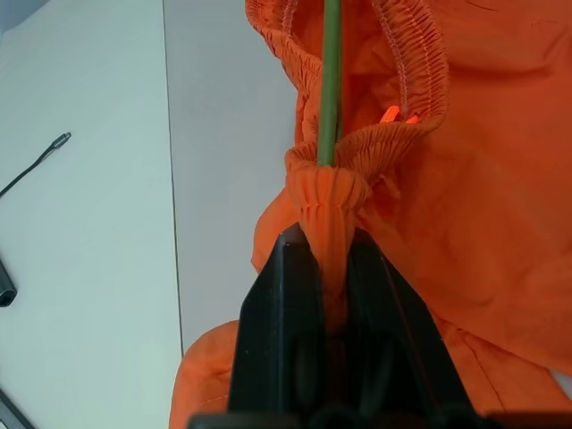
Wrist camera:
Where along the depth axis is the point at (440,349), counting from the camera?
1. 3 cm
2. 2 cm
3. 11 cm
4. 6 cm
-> 4. 6 cm
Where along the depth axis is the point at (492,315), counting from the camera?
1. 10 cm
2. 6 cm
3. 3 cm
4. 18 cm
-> 4. 18 cm
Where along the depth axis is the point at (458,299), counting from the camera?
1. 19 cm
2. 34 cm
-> 1. 19 cm
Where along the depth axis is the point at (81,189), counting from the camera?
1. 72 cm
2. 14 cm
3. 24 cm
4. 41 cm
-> 4. 41 cm
